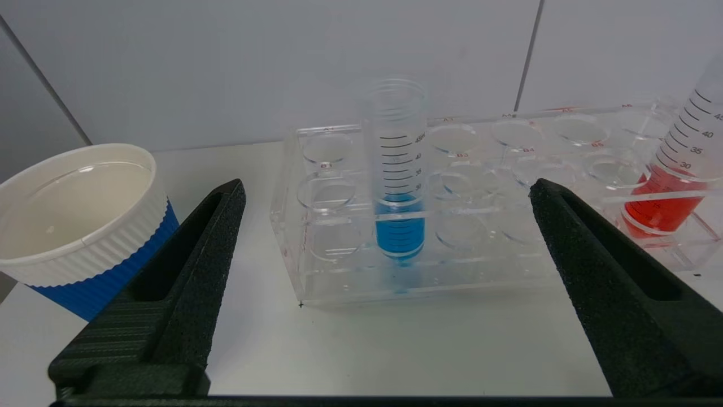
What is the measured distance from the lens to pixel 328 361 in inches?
8.05

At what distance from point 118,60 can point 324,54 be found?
0.536ft

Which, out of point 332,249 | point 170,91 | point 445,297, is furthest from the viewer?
point 170,91

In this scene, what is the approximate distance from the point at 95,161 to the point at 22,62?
15.4 cm

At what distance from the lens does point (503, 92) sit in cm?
32.1

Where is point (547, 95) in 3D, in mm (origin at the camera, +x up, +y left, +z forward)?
(95, -170, 325)

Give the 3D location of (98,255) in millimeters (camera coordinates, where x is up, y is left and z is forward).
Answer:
(-25, 118, 164)

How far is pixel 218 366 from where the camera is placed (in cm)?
20.8

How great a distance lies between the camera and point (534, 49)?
0.29 m

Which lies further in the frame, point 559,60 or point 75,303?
point 559,60

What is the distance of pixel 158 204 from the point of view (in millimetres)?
194

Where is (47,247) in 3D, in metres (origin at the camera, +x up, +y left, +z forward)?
(-0.023, 0.154, 0.180)

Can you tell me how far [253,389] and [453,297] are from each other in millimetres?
128

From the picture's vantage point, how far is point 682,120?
0.17 meters

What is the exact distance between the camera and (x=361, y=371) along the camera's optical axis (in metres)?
0.20

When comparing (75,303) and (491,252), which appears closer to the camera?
(75,303)

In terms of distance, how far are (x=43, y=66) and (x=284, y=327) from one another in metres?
0.28

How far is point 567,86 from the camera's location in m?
0.32

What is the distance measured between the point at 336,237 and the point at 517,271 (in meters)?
0.12

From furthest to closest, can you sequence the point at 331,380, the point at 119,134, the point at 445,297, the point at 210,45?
the point at 119,134
the point at 210,45
the point at 445,297
the point at 331,380

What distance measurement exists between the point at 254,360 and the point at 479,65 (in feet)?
0.91

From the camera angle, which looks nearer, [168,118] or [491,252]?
[491,252]

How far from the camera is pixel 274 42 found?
28.2cm
